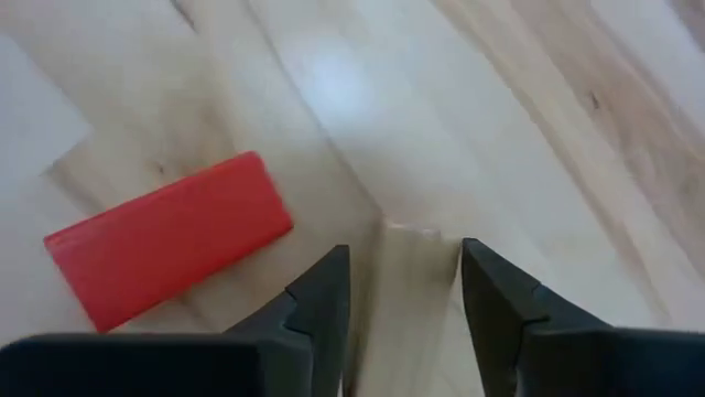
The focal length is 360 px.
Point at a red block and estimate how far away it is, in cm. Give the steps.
Location: (158, 243)
Edge pixels: (149, 194), (193, 282)
Apparent size = √((193 - 149)² + (282 - 194)²) = 98 px
True size ≈ 2.8 cm
Depth = focal length · true size / apparent size = 360 · 2.8 / 98 = 10.3 cm
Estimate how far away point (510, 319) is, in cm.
6.9
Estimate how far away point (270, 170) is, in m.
0.115
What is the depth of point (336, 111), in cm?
11.6
